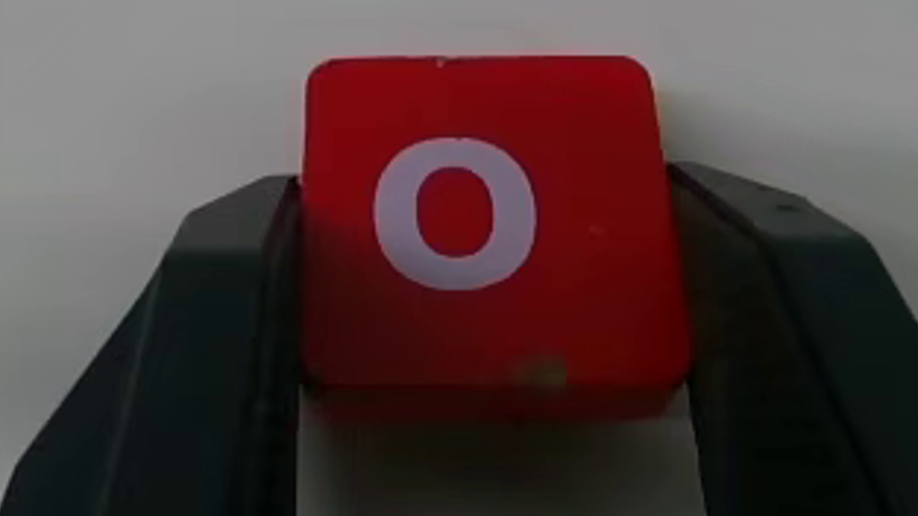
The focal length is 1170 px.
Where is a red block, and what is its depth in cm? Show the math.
Position in the image: (485, 197)
Edges: (497, 60), (497, 417)
Size in pixels = 417 - 60 = 357 px
Actual size: about 3.0 cm
Distance from the camera = focal length * actual size / size in pixels = 1170 * 3.0 / 357 = 9.8 cm
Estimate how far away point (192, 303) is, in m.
0.073
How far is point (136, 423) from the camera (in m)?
0.065
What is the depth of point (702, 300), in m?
0.086
